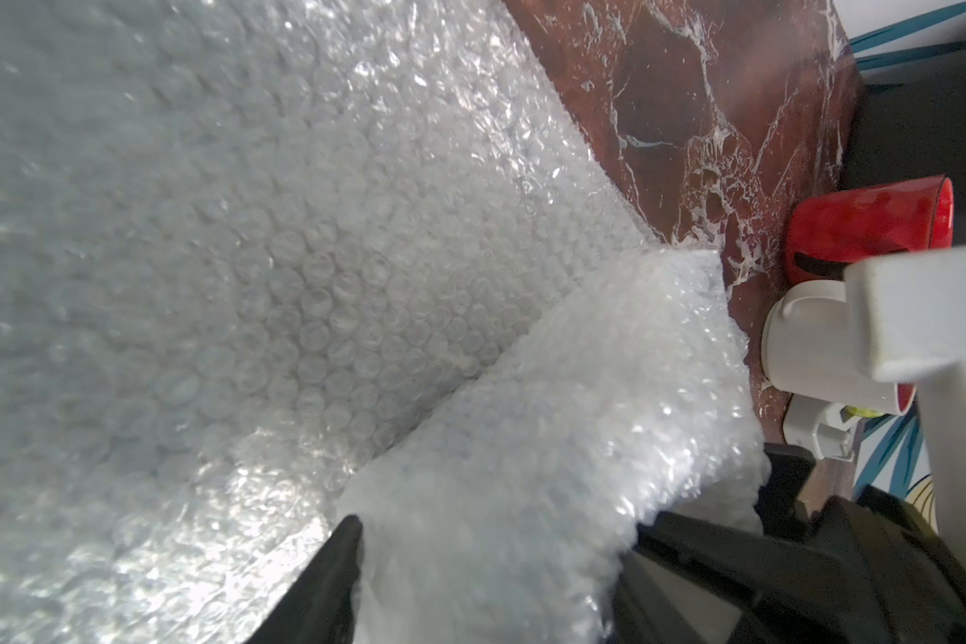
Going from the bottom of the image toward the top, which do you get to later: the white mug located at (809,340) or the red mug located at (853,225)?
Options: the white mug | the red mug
the red mug

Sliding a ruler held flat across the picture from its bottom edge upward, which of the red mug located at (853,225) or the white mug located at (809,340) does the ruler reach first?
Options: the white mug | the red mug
the white mug

